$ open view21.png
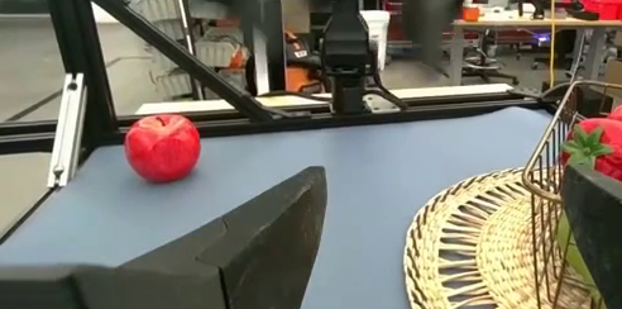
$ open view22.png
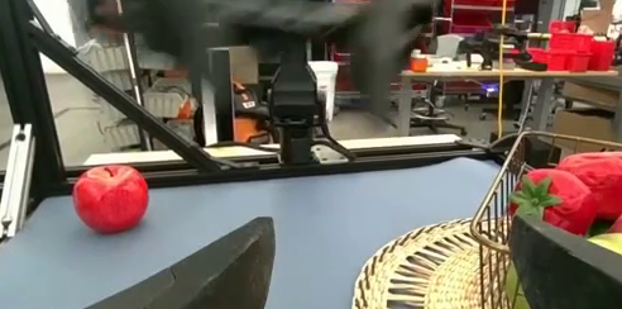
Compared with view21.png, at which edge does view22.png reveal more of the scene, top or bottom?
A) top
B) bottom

A

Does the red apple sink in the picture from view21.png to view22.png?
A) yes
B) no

A

